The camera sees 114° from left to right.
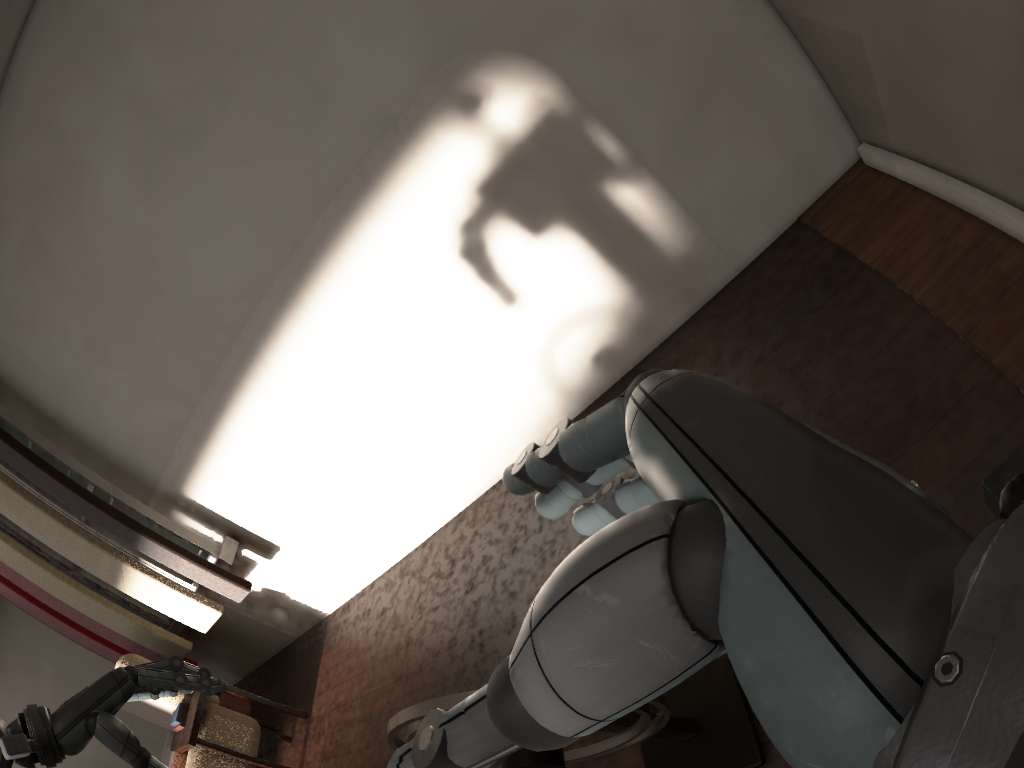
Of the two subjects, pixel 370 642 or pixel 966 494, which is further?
pixel 370 642

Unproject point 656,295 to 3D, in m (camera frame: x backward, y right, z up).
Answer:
(-1.775, 0.516, 0.316)

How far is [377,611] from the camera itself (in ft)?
7.935

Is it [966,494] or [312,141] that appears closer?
[966,494]

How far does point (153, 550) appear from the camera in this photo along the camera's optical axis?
77.36 inches

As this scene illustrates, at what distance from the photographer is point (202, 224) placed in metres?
1.479

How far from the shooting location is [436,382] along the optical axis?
1922mm

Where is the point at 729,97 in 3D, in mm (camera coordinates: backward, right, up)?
(-1372, 695, 915)

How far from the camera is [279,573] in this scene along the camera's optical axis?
2585 mm

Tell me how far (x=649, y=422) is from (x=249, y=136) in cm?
168.0

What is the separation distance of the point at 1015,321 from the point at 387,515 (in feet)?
8.109

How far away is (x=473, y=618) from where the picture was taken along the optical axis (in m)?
1.827

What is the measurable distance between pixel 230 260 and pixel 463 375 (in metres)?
0.951

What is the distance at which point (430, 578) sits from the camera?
87.35 inches

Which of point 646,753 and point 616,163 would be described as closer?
point 646,753

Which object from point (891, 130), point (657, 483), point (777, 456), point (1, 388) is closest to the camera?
point (777, 456)

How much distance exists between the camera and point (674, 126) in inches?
56.27

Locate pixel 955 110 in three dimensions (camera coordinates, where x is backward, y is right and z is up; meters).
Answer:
(-0.815, 1.104, 0.681)

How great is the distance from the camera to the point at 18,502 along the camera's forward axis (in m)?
1.668

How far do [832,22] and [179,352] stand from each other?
2.499 metres

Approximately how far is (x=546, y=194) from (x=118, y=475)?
246.2 centimetres

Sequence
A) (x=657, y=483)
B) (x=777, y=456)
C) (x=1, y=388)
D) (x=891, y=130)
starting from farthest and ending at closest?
(x=1, y=388) → (x=891, y=130) → (x=657, y=483) → (x=777, y=456)

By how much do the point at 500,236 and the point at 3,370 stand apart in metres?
2.533
